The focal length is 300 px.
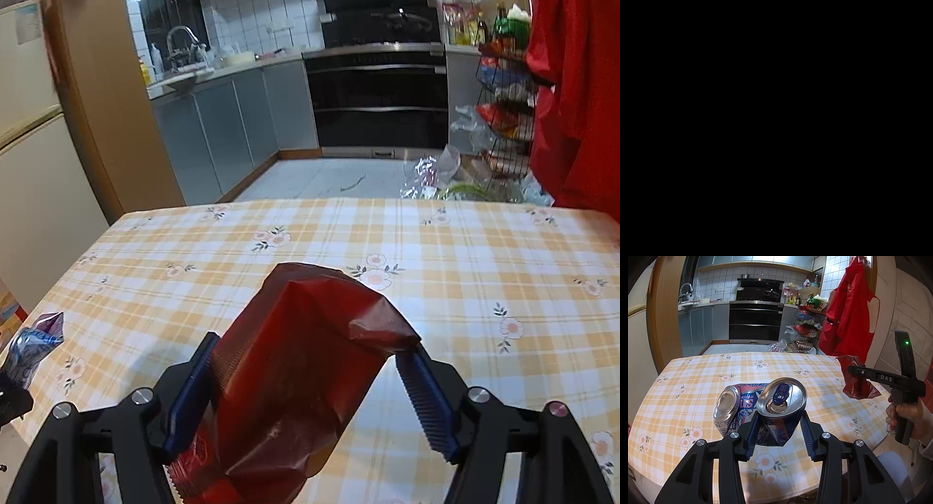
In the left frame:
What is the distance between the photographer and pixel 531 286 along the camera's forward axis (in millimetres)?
301

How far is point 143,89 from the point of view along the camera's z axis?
36.08 inches

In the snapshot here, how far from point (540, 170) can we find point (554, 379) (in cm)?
66.4

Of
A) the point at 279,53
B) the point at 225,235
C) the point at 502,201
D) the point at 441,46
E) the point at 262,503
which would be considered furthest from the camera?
the point at 279,53

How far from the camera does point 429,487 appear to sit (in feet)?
0.540

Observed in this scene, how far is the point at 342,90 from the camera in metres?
1.750

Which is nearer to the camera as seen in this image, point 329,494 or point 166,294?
point 329,494

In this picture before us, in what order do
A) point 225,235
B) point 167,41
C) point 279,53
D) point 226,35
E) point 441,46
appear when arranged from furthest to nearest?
1. point 226,35
2. point 279,53
3. point 167,41
4. point 441,46
5. point 225,235

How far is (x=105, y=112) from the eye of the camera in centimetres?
79.3

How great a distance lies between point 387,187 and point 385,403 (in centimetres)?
151.2

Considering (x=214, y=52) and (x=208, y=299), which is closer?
(x=208, y=299)

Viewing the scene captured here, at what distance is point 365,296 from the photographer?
10.8cm

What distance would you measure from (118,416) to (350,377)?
0.261 ft

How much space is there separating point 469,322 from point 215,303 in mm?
310

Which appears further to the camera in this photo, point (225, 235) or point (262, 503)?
point (225, 235)

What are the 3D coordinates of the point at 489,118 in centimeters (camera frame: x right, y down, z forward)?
(80.2, -60.6, 106.8)

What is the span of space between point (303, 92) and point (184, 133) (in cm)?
92.9

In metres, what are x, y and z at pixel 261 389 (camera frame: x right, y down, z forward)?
(-0.016, 0.046, 0.091)

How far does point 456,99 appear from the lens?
4.849 ft

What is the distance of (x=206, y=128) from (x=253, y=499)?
1.631 meters

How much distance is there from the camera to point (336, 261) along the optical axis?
1.318 feet

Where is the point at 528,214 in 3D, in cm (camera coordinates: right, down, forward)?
(37.9, -6.7, 41.5)

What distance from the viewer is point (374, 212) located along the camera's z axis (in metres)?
0.490
